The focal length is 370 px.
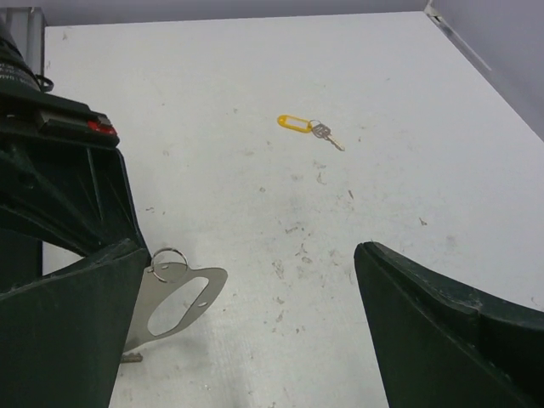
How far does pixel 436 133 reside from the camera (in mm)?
551

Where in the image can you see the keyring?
(183, 297)

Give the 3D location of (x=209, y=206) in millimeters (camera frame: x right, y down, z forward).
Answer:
(-71, 2, 415)

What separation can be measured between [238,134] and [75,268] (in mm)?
395

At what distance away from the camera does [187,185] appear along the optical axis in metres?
0.43

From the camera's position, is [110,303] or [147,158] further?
[147,158]

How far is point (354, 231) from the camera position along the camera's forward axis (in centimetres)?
42.9

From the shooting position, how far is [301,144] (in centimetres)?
49.3

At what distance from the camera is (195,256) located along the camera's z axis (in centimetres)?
37.8

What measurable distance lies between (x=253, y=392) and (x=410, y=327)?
257 millimetres

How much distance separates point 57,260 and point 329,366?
0.917 ft

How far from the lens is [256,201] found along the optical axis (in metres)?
0.43

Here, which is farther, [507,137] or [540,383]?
[507,137]

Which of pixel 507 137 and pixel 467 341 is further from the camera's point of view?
pixel 507 137

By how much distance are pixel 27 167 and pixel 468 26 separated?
80.8 centimetres

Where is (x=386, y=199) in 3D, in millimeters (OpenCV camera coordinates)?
(141, -6, 465)

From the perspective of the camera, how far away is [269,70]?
571 millimetres

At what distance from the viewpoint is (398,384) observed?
11.0 centimetres
